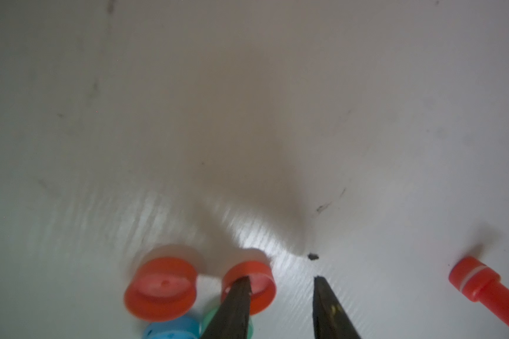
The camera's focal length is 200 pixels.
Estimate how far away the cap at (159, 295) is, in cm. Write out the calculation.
Physical size ≈ 2.8 cm
Opposite edges: (158, 321), (162, 257)
Size in the image = √((162 - 158)² + (321 - 257)²) = 64 px
Depth = focal length · physical size / size in the image = 200 · 2.8 / 64 = 8.8 cm
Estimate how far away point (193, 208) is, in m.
0.077
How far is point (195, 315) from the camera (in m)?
0.097
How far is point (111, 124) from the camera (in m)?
0.060
